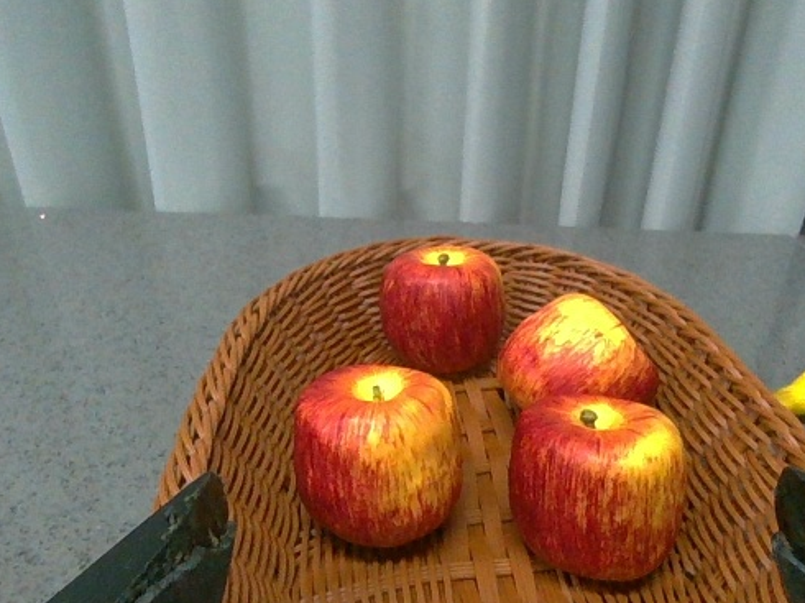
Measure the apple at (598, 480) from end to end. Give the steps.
Actual span ≈ 6.9 cm
Edge pixels: (598, 396), (598, 579)
Span in pixels = 579 − 396 = 183 px
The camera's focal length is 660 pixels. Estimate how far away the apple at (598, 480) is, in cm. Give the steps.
Distance = focal length × actual span ÷ span in pixels = 660 × 6.9 ÷ 183 = 24.9 cm
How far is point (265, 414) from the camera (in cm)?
30.2
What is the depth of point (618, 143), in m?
0.643
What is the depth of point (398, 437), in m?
0.235
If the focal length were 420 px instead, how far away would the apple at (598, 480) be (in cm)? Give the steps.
Distance = focal length × actual span ÷ span in pixels = 420 × 6.9 ÷ 183 = 15.8 cm
